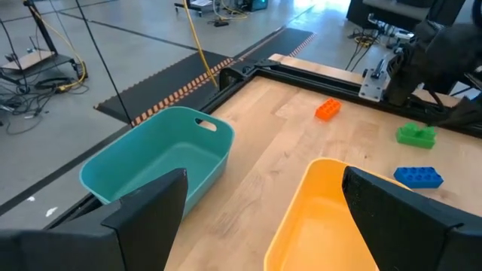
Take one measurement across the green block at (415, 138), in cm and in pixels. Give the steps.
Actual size ~ 3.7 cm
Endpoints: (414, 145), (417, 127)
Size in pixels = sqrt((417 - 414)**2 + (145 - 127)**2) = 18 px
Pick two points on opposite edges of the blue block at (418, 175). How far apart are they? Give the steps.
Actual size ~ 3.5 cm
Endpoints: (418, 167), (418, 187)
Size in pixels = 187 - 167 = 20 px
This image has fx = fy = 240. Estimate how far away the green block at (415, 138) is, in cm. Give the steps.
Depth = focal length * actual size / size in pixels = 240 * 3.7 / 18 = 49.3 cm
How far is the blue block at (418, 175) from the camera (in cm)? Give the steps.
Depth = focal length * actual size / size in pixels = 240 * 3.5 / 20 = 42.0 cm
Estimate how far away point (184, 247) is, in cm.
32.4
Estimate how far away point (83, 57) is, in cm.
271.8
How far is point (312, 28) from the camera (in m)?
3.862
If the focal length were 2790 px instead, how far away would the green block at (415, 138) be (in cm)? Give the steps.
Depth = focal length * actual size / size in pixels = 2790 * 3.7 / 18 = 573.5 cm
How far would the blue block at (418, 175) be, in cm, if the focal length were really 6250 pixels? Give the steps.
Depth = focal length * actual size / size in pixels = 6250 * 3.5 / 20 = 1093.8 cm
